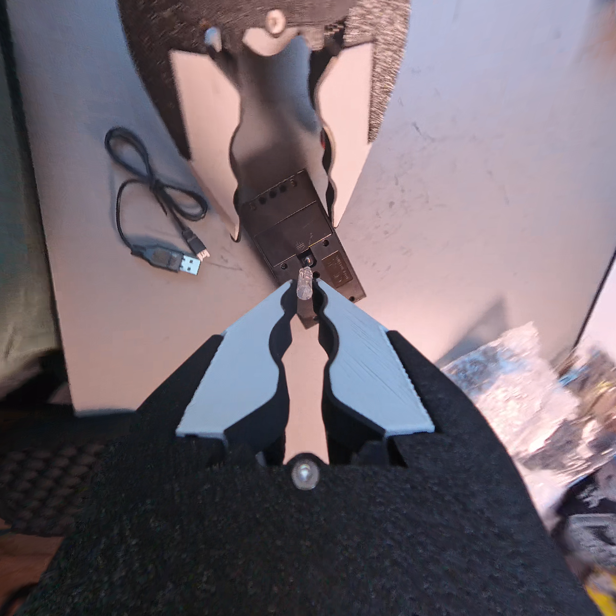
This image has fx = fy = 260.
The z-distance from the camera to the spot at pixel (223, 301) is 0.220 metres.
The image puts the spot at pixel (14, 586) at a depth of 1.237 metres.
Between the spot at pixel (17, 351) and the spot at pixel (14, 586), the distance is 2.062 metres.
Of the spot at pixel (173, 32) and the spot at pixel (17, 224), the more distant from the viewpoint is the spot at pixel (17, 224).
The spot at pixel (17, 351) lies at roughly 0.184 metres from the camera.
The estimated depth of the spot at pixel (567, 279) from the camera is 0.249 metres.
